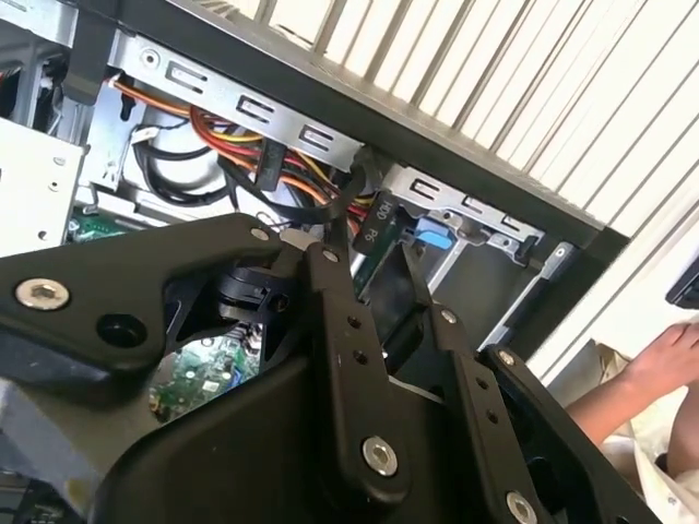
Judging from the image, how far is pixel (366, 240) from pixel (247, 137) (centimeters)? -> About 5.7cm apart.
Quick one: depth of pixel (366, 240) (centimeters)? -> 15.8cm from the camera.
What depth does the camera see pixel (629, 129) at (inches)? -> It's 14.6in away.
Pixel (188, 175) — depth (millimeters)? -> The depth is 314mm.
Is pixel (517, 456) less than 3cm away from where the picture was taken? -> no
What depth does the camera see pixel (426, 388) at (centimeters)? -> About 9.9cm from the camera.
